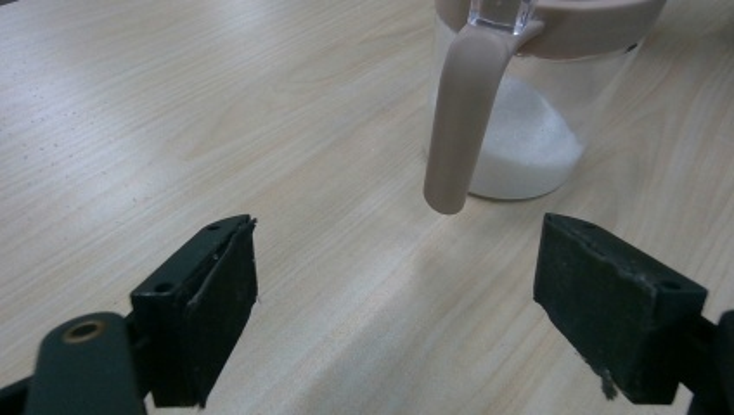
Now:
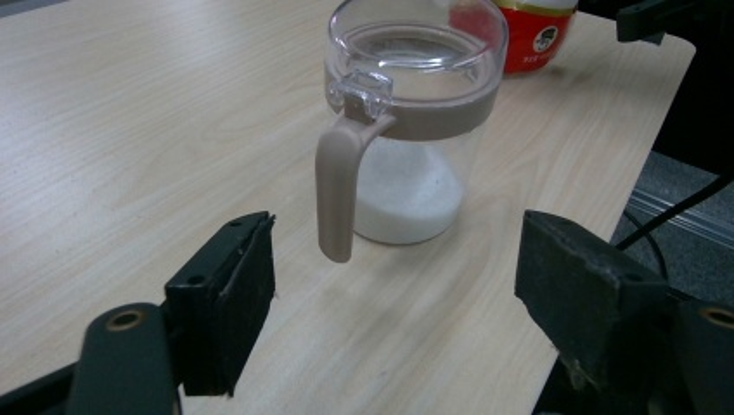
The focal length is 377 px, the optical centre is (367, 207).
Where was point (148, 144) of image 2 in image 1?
[220, 96]
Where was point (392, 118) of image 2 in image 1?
[539, 24]
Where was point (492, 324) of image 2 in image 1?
hidden
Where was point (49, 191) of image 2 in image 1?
[125, 141]
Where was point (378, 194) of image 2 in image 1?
[494, 134]
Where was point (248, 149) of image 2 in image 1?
[325, 100]
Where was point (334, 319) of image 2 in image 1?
[439, 279]
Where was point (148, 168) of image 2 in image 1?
[221, 119]
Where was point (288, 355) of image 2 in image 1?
[388, 317]
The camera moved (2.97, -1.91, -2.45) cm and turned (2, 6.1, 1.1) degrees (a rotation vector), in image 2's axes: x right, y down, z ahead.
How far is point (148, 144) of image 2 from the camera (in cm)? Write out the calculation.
In image 1: (220, 96)
Lens distortion: small
Without the rotation = (220, 96) rotated by (-2, -6.1, -1.1) degrees = (171, 108)
Parallax in y = 108 - 144 = -36 px
Pixels from centre = 108 - 207 = -99 px
Depth = (focal length * move down - pixels from centre * move ahead) / parallax = (377 * (-1.91) - (-99) * (-2.45)) / (-36) = (-720.07 - 242.55) / (-36) = -962.62 / (-36) = 26.7 cm
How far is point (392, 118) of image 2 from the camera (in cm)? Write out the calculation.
In image 1: (539, 24)
Lens distortion: small
Without the rotation = (539, 24) rotated by (-2, -6.1, -1.1) degrees = (487, 44)
Parallax in x = 487 - 392 = 95 px
Pixels from centre = 487 - 367 = 120 px
Depth = (focal length * move right - pixels from centre * move ahead) / parallax = (377 * 2.97 - 120 * (-2.45)) / 95 = (1119.69 - (-294)) / 95 = 1413.69 / 95 = 14.9 cm
